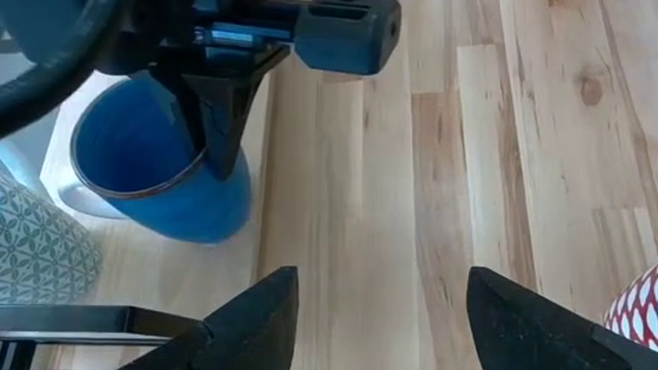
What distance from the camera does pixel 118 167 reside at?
0.280 meters

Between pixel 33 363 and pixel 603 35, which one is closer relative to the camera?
pixel 33 363

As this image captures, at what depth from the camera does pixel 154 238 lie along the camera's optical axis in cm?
34.3

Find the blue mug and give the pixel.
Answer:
[168,165]

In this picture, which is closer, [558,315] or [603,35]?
[558,315]

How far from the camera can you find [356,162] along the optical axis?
0.389 m

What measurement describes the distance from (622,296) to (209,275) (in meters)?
0.277

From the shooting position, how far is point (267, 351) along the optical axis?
0.074 meters

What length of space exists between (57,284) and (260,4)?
0.771ft

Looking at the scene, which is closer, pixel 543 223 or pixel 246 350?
pixel 246 350

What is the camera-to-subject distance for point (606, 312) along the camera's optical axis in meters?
0.301

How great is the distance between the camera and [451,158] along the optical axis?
1.228ft

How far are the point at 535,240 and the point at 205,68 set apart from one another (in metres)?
0.267

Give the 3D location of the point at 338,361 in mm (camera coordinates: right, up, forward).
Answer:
(7, -131, 323)

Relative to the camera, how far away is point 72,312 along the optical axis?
0.184 m

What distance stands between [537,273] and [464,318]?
0.213 feet

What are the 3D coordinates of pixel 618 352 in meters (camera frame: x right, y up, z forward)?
(0.043, -0.025, 0.063)

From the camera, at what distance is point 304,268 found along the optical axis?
35.8cm
